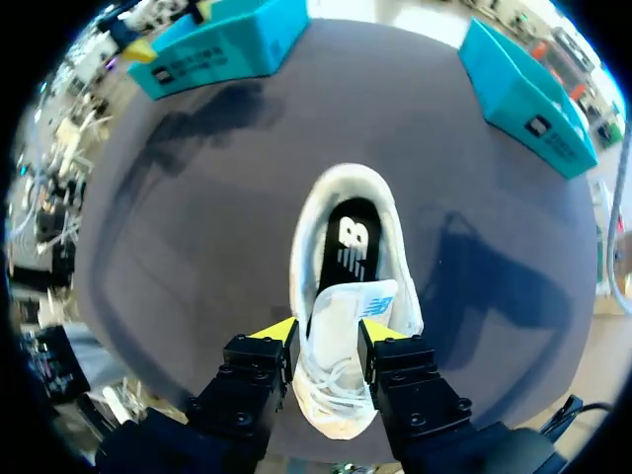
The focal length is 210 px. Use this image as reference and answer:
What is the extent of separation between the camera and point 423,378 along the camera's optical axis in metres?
0.064

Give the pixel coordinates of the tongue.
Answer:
(355, 307)

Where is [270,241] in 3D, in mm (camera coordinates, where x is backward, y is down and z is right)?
(-242, -2, -71)

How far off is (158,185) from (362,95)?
37.2cm

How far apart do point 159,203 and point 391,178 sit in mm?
359

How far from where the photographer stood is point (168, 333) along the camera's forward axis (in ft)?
0.750

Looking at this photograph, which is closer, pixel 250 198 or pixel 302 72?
pixel 250 198

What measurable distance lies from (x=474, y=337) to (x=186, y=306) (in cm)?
41.3

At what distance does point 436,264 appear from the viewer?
0.772ft

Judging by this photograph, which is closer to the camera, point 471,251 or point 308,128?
point 471,251

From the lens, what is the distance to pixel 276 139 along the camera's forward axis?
25.8 cm

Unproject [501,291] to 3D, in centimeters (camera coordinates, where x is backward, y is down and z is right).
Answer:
(-22.8, 7.4, 25.7)

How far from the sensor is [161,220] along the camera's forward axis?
0.819 feet

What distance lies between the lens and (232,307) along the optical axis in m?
0.233

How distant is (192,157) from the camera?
260mm

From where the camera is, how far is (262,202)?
0.248 meters

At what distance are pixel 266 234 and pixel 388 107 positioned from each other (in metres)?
0.262
